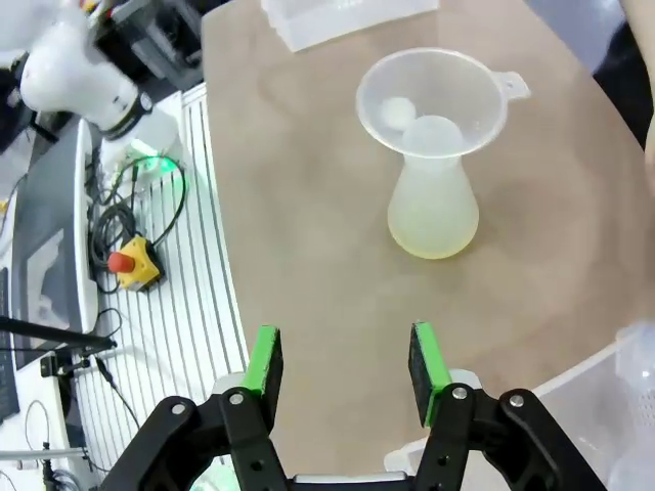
how far the surface at (100, 157) from the surface at (525, 270)
0.86m or so.
What depth would a depth sensor at the camera report for the surface at (525, 270)?
Roughly 0.37m from the viewpoint.
Camera distance of the surface at (188, 418)?
It's 0.09m away.
Does the surface at (102, 166) sit beyond the 0.38m mark from the camera? Yes or no?
Yes.
Judging from the image, how far is the surface at (161, 256) from the surface at (601, 451)?
Around 0.78m.
Range to the surface at (601, 451)?
It's 0.29m away.
Let me know the depth of the surface at (417, 109).
It's roughly 0.27m from the lens.
Report the point-to-point distance between the surface at (102, 166) and the surface at (188, 418).
It's about 0.84m.
